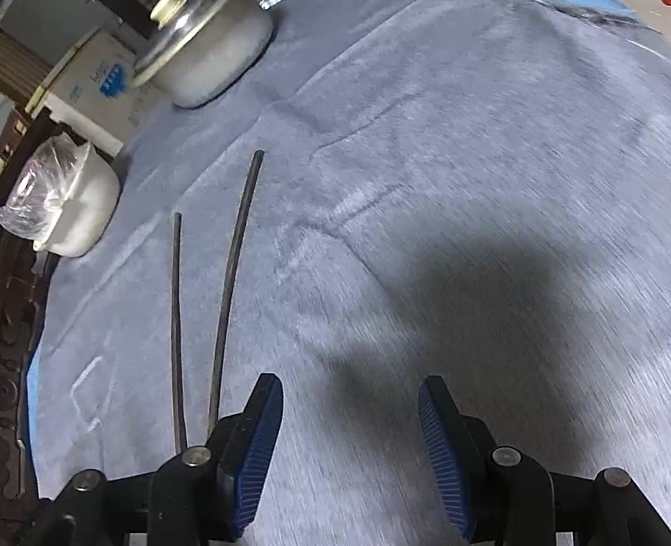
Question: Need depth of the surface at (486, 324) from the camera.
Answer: 14.5 centimeters

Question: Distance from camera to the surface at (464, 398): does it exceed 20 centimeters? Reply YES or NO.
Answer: NO

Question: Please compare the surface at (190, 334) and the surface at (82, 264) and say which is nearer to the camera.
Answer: the surface at (190, 334)

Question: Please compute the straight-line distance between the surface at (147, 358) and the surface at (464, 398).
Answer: 23.4 centimeters

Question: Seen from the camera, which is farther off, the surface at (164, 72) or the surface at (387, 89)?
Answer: the surface at (164, 72)

